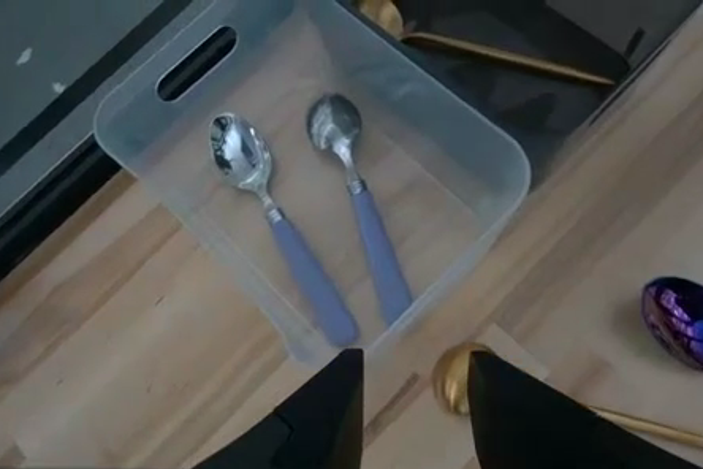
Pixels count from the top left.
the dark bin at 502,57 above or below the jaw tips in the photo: above
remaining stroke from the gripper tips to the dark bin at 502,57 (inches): 10.5
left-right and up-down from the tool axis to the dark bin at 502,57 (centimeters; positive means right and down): (7.0, -8.4)
